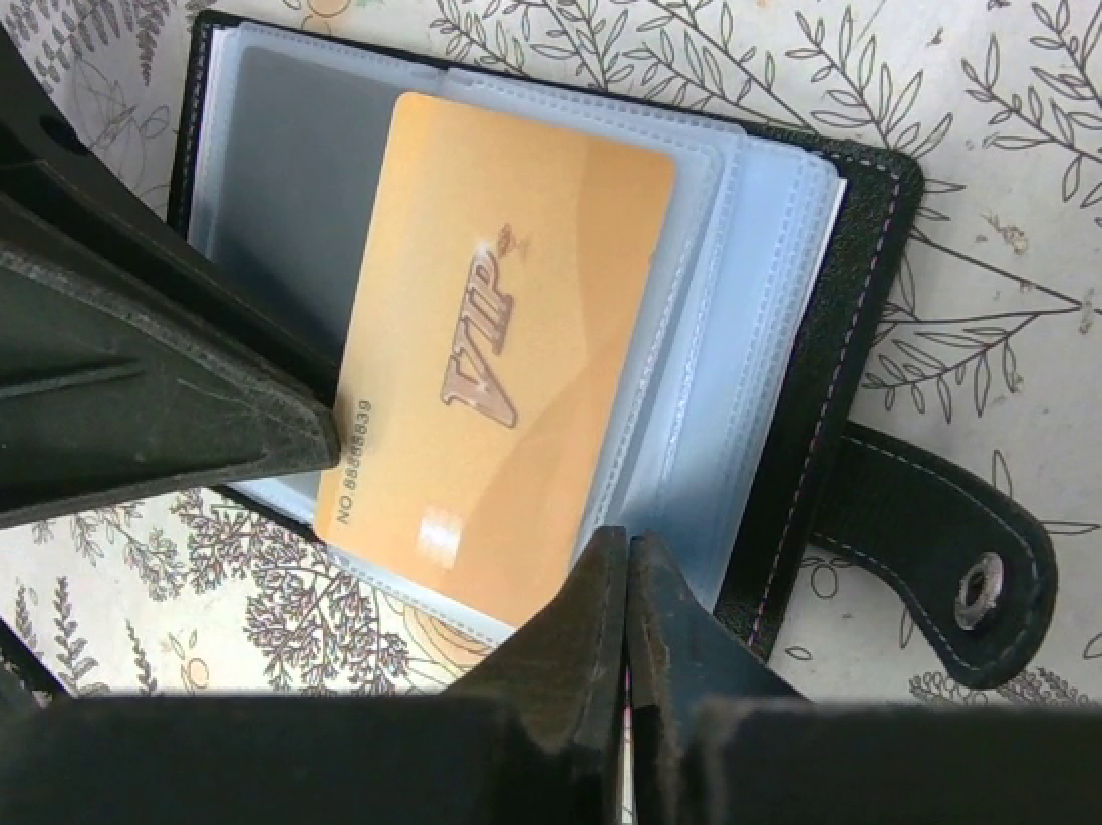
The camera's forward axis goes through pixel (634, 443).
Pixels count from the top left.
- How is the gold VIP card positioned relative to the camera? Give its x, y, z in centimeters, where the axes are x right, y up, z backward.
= (-1.9, 4.0, -14.5)
